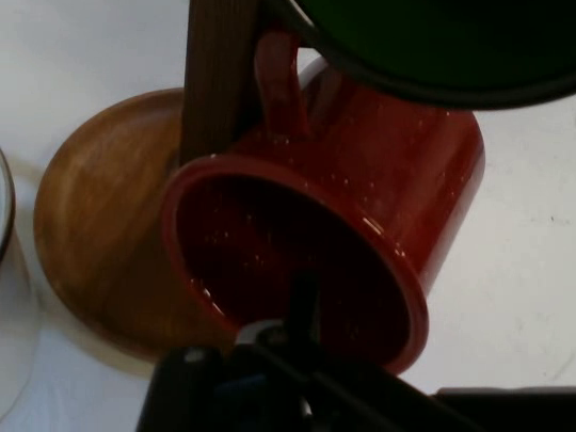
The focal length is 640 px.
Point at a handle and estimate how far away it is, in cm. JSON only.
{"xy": [283, 101], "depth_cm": 19.9}
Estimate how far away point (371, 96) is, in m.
0.22
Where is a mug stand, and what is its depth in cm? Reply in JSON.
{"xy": [98, 202], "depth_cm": 30.3}
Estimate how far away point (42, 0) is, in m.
0.38
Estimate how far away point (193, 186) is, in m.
0.21
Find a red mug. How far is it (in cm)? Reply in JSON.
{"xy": [352, 187], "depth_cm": 19.0}
